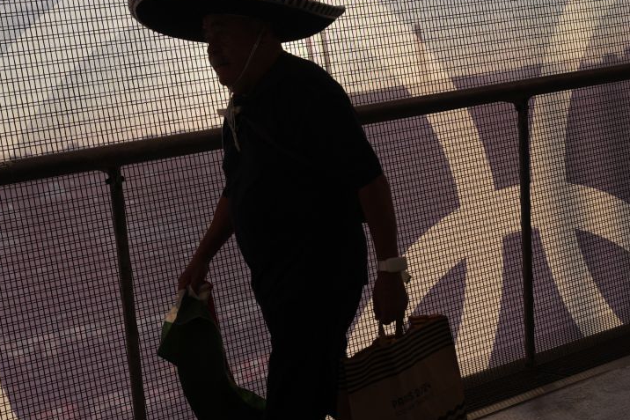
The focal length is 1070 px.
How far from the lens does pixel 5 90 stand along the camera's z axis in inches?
129

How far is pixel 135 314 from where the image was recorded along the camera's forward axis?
3.25 meters

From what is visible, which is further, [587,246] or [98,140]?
[587,246]

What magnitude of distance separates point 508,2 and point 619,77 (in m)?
0.54

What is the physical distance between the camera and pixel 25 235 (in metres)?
3.20

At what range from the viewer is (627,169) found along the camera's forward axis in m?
4.23

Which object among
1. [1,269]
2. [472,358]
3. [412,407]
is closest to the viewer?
[412,407]

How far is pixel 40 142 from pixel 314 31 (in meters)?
1.05

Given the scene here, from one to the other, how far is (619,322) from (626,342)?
18 cm

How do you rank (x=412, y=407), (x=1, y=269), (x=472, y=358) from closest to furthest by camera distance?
1. (x=412, y=407)
2. (x=1, y=269)
3. (x=472, y=358)

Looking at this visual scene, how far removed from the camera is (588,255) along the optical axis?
4.14 metres

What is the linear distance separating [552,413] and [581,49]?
1.55 metres

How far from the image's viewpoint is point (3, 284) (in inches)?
125

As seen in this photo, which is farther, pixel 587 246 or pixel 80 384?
pixel 587 246

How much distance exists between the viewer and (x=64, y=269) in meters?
3.25

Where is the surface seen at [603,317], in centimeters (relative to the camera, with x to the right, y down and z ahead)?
(115, 43, 418)

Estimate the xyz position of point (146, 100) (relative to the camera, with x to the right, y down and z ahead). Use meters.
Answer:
(-0.52, -0.34, 3.47)

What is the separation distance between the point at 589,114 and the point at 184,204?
169 cm

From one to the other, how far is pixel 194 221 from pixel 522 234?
121 cm

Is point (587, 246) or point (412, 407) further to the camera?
point (587, 246)

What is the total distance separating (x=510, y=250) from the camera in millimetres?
3950

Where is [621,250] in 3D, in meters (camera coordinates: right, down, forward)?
(1.23, 0.16, 4.21)

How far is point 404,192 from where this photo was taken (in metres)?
3.79
